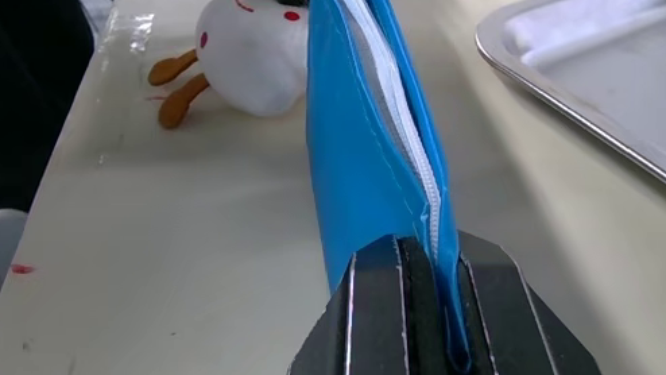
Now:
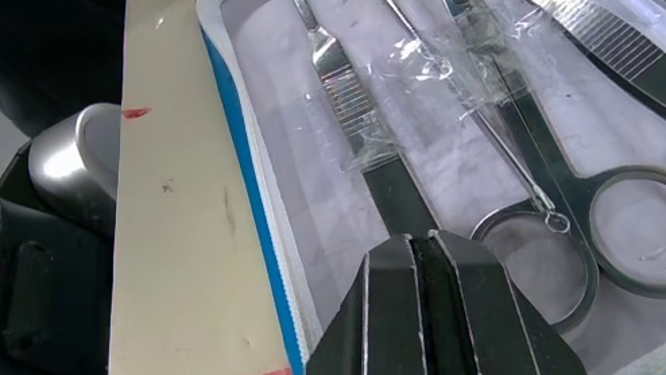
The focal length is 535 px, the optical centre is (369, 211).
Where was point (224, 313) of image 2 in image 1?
out of view
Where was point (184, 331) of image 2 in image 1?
out of view
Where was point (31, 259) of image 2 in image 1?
out of view
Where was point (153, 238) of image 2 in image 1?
out of view
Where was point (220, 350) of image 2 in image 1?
out of view
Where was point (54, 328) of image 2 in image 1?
out of view
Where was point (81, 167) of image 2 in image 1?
out of view
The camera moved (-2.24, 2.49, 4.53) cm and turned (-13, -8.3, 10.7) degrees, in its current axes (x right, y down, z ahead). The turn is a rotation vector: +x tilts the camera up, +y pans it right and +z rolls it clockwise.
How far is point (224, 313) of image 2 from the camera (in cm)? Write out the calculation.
Same point in image 1: out of view, so can't triangulate
Depth ≈ 11.3 cm
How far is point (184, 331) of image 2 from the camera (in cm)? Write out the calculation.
Same point in image 1: out of view, so can't triangulate
Depth ≈ 11.4 cm
